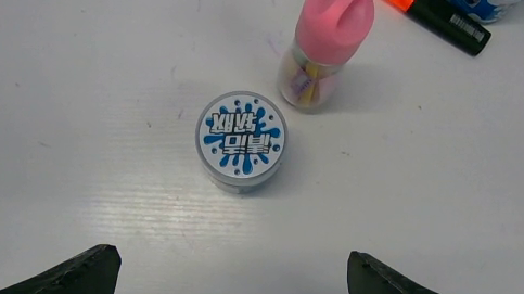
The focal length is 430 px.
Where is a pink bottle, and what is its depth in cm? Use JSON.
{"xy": [337, 15], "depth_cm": 23.3}
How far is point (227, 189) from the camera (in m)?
0.35
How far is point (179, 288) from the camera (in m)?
0.35
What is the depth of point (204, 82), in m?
0.36
